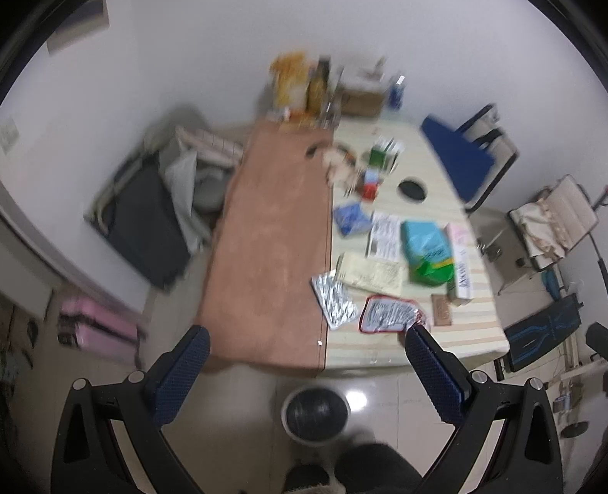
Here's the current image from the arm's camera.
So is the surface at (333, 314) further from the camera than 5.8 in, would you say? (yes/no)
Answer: yes
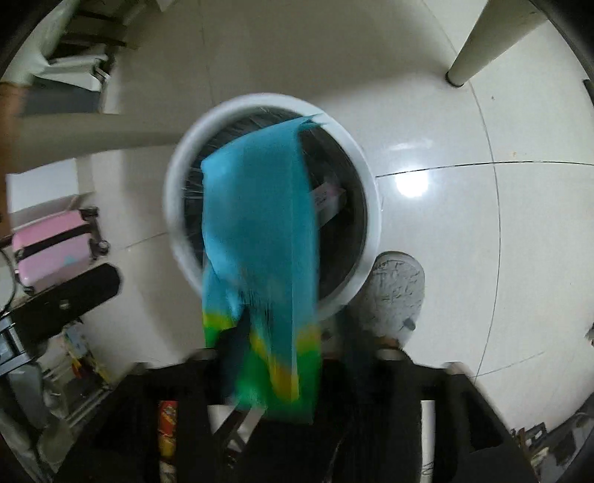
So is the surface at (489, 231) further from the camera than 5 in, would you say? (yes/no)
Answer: yes
